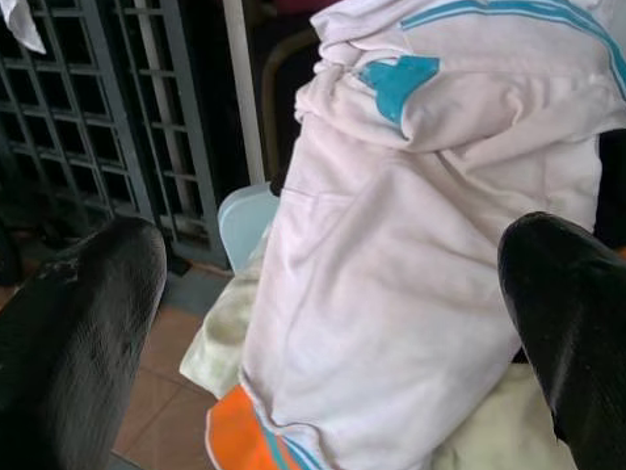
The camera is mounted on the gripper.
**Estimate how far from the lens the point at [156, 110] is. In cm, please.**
about 121.2 cm

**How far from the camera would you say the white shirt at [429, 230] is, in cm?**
about 26.6 cm

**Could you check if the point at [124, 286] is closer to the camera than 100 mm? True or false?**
true

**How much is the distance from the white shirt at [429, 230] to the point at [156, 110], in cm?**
about 107.1 cm

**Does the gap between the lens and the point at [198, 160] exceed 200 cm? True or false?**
false

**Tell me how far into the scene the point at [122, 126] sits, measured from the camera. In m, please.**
about 1.202 m

